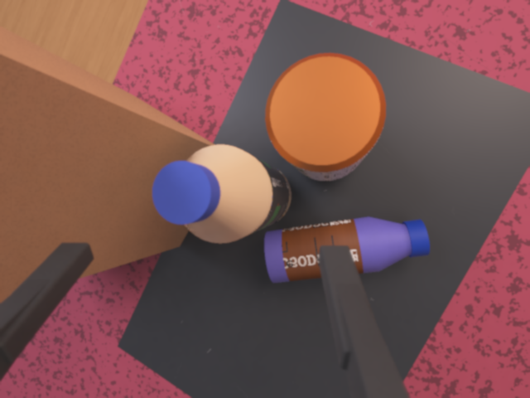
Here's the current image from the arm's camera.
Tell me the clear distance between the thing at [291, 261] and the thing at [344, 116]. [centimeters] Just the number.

3.7

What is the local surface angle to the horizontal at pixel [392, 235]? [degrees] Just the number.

33

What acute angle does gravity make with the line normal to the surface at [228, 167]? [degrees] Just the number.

62

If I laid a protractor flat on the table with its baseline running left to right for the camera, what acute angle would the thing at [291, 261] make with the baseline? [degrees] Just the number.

9

